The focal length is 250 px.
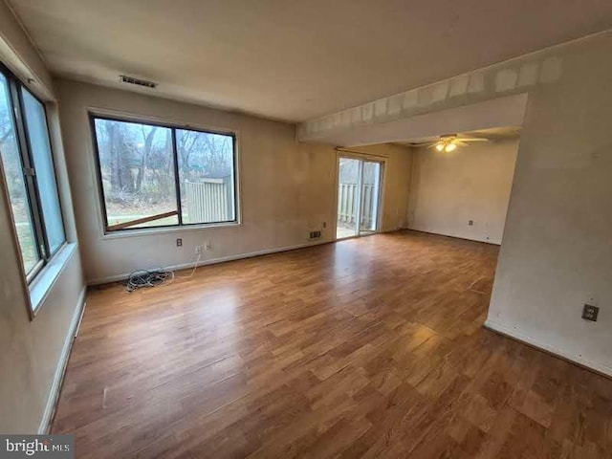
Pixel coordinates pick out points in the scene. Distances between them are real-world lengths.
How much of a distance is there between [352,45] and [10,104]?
248cm

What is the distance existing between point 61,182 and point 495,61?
4.31 meters

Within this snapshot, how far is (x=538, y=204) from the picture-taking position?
6.64ft

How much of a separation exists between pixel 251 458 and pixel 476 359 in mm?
1788

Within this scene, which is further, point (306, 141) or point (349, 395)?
point (306, 141)

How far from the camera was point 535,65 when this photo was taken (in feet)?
6.29

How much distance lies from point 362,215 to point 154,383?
5.68m

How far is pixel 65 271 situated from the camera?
215 cm

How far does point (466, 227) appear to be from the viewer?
600 cm

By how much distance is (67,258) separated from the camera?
7.39 ft

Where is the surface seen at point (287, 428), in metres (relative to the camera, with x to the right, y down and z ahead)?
(-0.10, 1.12, 1.40)

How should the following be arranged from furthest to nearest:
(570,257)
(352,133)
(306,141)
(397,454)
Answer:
(306,141), (352,133), (570,257), (397,454)

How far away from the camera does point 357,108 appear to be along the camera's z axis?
11.1 ft

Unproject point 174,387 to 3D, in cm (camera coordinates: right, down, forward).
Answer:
(-88, 105, 166)

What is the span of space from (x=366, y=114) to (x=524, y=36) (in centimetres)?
171

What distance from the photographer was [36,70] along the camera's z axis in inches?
78.1

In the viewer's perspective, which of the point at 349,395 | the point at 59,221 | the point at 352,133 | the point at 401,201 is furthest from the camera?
the point at 401,201

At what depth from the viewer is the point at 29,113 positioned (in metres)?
2.05

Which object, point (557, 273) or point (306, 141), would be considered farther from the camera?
point (306, 141)

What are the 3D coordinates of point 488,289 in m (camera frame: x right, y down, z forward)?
(2.36, 0.77, 3.22)

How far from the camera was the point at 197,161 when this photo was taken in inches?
147

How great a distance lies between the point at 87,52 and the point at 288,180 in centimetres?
303

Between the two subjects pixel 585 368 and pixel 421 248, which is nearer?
pixel 585 368
